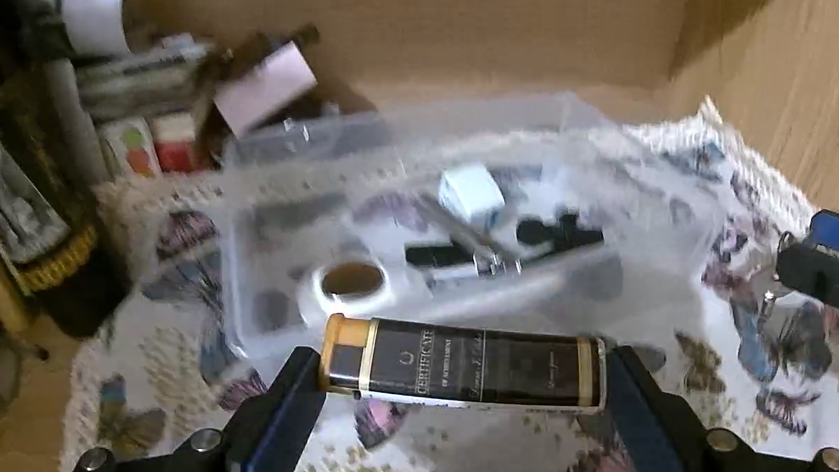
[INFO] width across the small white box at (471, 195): 41 mm
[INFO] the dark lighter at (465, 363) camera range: 111 mm
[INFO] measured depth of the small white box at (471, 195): 272 mm
